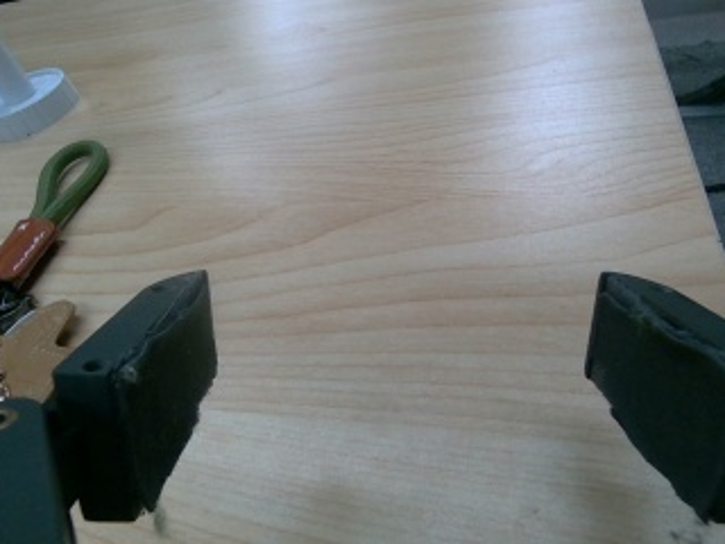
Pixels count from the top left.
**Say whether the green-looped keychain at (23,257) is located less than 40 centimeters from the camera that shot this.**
Yes.

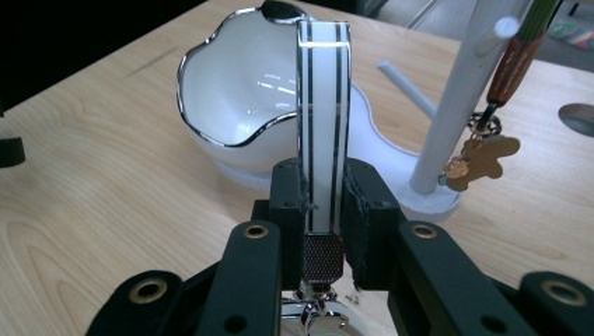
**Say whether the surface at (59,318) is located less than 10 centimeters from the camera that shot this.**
No.

